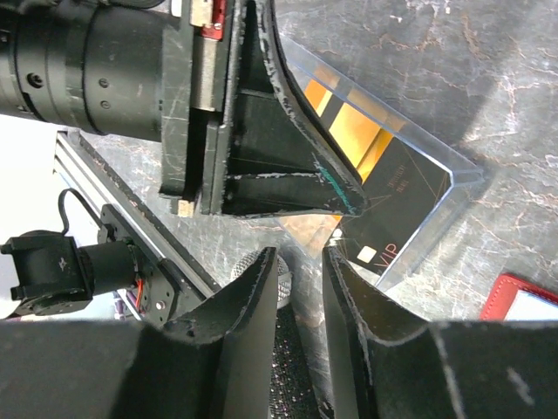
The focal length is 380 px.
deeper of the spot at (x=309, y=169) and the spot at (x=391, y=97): The spot at (x=391, y=97)
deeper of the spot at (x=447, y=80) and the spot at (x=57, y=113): The spot at (x=447, y=80)
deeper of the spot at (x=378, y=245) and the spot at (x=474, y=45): The spot at (x=378, y=245)
